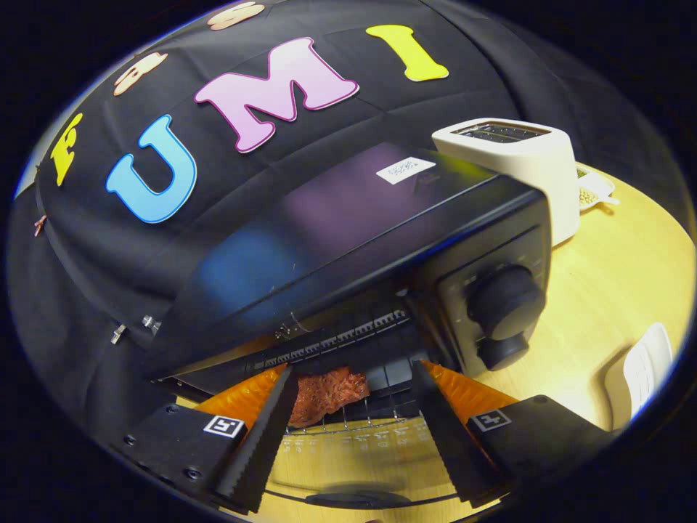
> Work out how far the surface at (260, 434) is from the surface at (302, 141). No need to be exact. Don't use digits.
Sixty-two centimetres.
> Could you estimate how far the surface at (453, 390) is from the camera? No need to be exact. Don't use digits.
Nine centimetres.
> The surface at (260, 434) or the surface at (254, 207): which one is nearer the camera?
The surface at (260, 434).
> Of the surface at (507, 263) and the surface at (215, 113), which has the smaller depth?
The surface at (507, 263).
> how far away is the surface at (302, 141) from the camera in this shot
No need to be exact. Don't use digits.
Fifty-one centimetres.
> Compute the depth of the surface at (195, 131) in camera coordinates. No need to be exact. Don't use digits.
Forty-four centimetres.
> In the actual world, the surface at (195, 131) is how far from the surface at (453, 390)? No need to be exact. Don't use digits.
Seventy-four centimetres.
